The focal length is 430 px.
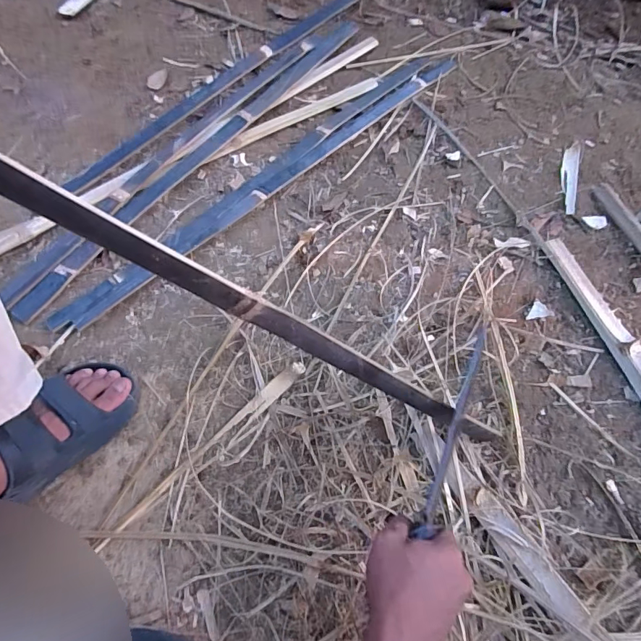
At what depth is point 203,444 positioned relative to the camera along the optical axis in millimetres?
575

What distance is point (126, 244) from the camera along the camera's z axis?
10.39 inches

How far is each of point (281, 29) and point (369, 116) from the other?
14.09 inches

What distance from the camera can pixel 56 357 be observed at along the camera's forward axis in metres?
0.63

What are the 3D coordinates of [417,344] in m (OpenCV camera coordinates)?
(0.141, 0.035, 0.626)

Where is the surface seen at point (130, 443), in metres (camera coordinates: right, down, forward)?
(-0.255, 0.165, 0.578)

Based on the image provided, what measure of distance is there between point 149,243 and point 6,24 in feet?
3.99

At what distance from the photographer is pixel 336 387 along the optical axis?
23.80 inches

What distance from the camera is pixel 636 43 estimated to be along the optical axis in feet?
3.22

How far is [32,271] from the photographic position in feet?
2.30

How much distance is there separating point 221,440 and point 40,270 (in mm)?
420

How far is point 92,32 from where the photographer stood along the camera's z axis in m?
1.02

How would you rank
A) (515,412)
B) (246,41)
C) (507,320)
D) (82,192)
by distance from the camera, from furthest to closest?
(246,41)
(82,192)
(507,320)
(515,412)

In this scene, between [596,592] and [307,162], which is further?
[307,162]

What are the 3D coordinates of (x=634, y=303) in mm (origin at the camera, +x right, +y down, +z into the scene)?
(478, -26, 654)

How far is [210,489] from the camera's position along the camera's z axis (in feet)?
1.82

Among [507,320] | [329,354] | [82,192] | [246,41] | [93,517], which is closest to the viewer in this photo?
[329,354]

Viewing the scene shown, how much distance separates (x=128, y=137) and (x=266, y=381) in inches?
22.54

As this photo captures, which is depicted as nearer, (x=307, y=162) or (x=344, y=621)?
(x=344, y=621)

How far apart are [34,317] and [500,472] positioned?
70.3cm

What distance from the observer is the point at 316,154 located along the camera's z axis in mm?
789

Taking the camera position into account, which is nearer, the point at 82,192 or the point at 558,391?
the point at 558,391

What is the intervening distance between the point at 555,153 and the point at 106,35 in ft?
3.38
